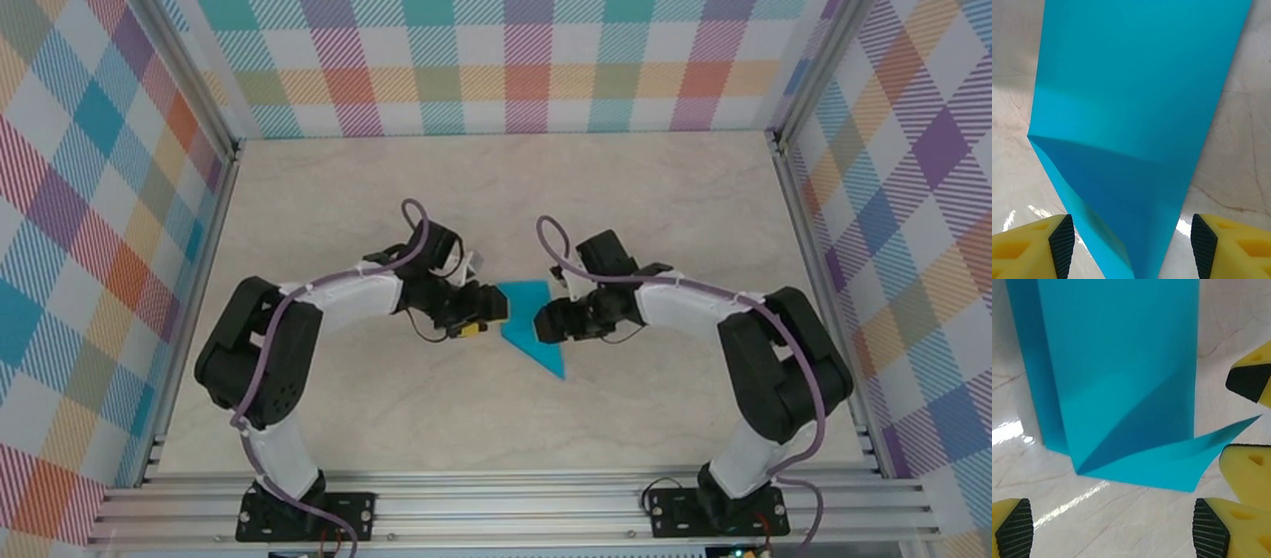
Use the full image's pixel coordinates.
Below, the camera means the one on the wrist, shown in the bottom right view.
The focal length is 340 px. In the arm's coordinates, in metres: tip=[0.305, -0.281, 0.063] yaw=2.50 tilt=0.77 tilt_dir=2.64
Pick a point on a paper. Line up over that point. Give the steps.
Paper: at (1114, 325)
Going straight down, the gripper lands at: (1024, 453)
Gap right in the image: about 0.038 m
Gap up in the image: about 0.043 m
Image right, in the arm's axes = (cos(yaw), sin(yaw)) = (cos(2.50), sin(2.50)) = (-0.801, 0.598)
Image up, in the arm's axes = (-sin(yaw), cos(yaw)) = (-0.598, -0.801)
Move = gap right * image right + gap up * image up = 0.038 * (-0.801, 0.598) + 0.043 * (-0.598, -0.801) = (-0.056, -0.012) m
Goal = tip + move = (0.305, -0.281) + (-0.056, -0.012) = (0.249, -0.293) m
Distance to move = sqrt((-0.056)^2 + (-0.012)^2) = 0.057 m
Already lined up (within 0.02 m)? 0.057 >= 0.02, so no
